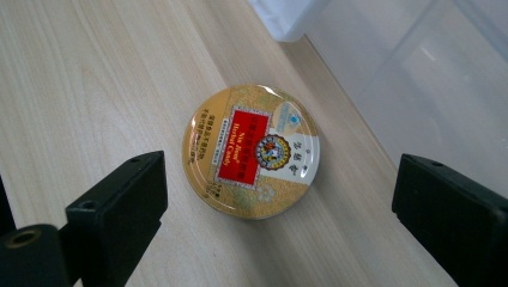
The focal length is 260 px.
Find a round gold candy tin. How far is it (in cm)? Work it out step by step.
Pixel: (251, 153)
Edges: (183, 151), (319, 151)
Apparent size = 319 - 183 = 136 px
True size ≈ 6.8 cm
Distance = focal length * true size / apparent size = 260 * 6.8 / 136 = 13.0 cm
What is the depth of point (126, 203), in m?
0.067
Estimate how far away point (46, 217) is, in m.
0.149
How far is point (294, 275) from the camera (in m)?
0.137
